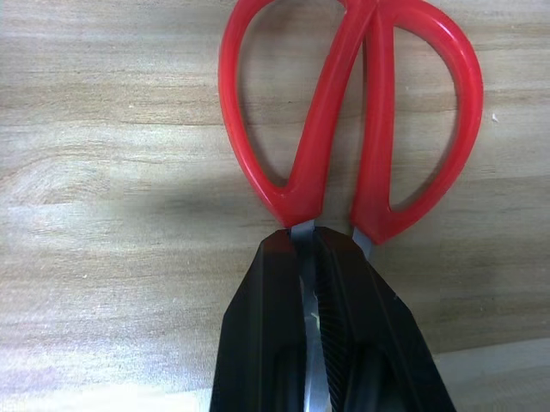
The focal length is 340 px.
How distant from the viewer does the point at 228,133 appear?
9.9cm

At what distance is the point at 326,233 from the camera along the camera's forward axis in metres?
0.09

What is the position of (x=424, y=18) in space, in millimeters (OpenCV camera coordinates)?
(47, -60, 106)

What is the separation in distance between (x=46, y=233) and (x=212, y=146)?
0.05 m

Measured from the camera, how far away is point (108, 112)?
103 mm

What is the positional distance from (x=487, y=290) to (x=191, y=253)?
0.313 feet

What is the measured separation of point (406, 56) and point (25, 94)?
0.12m

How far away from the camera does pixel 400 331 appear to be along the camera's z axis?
6.2 centimetres

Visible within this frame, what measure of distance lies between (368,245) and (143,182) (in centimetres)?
6.9

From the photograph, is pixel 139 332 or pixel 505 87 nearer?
pixel 139 332

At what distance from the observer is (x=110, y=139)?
102mm

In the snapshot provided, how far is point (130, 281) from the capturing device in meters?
0.10

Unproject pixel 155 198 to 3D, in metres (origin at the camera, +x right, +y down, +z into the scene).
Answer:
(-0.036, -0.003, 0.101)

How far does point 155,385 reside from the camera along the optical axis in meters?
0.10

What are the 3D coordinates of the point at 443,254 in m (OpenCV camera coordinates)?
(0.054, 0.015, 0.109)

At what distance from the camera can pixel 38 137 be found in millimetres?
98

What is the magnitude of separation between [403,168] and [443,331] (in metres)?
0.05

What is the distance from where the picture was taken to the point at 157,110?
0.342 ft

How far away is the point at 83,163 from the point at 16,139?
0.066ft

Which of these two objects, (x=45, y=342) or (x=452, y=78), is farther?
(x=452, y=78)
